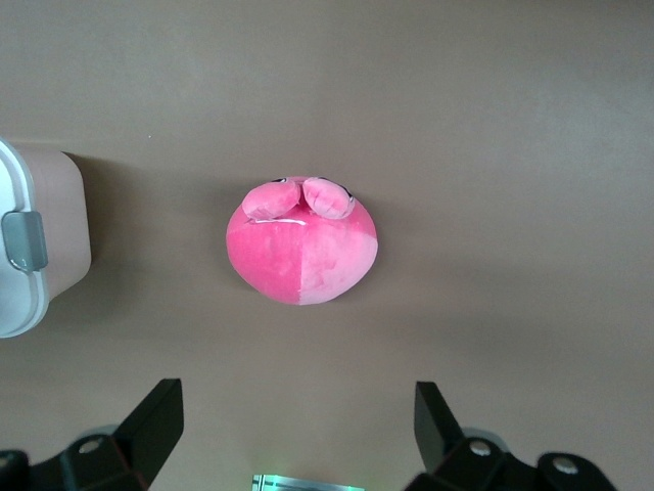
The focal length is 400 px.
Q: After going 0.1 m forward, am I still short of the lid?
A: yes
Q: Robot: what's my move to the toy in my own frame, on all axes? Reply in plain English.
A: The gripper-frame move from the fingertips to the toy is 0.018 m left, 0.041 m up and 0.274 m forward.
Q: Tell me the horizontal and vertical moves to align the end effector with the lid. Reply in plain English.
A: Lining up the fingers on the lid means moving them 0.313 m left and 0.020 m up.
